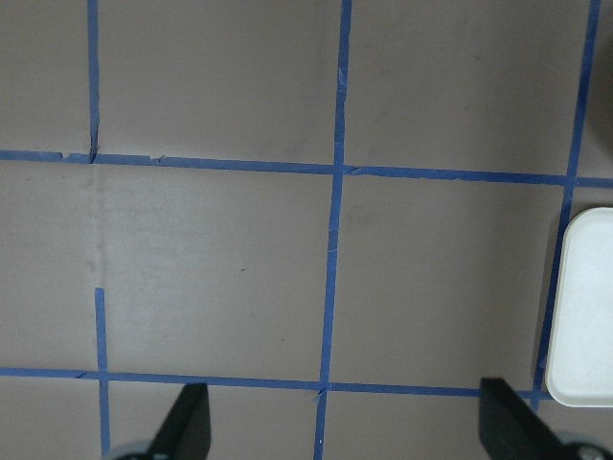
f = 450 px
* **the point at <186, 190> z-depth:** 46.0 centimetres.
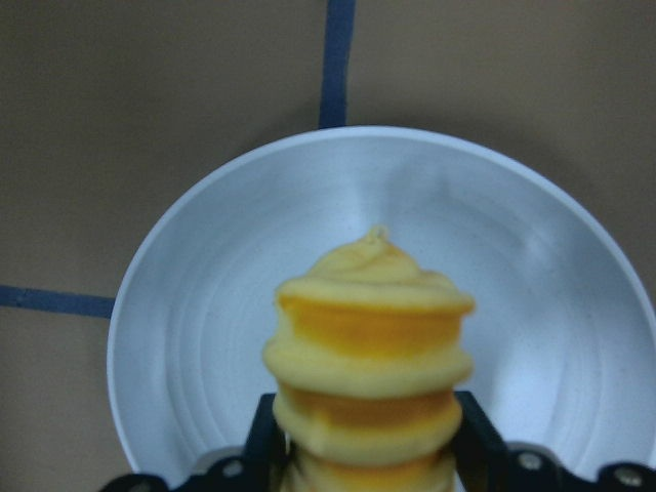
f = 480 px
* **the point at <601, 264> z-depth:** 17.3 centimetres.
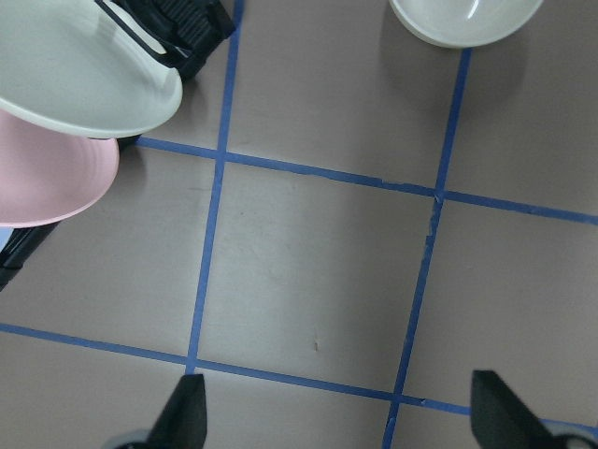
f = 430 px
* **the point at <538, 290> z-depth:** 48.5 centimetres.
